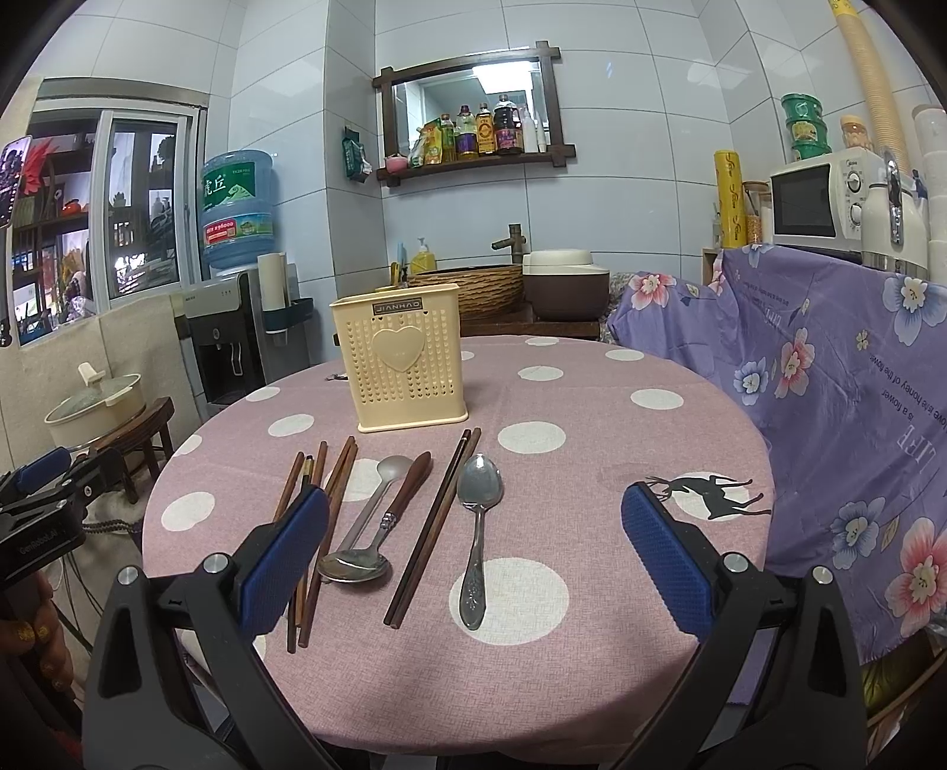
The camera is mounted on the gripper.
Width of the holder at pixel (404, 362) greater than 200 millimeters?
no

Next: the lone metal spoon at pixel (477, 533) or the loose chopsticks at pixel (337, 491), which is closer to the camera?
The lone metal spoon, I think.

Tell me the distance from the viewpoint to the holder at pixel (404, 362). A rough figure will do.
I'd estimate 394 millimeters.

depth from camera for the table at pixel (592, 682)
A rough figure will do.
I'd estimate 126 millimeters.

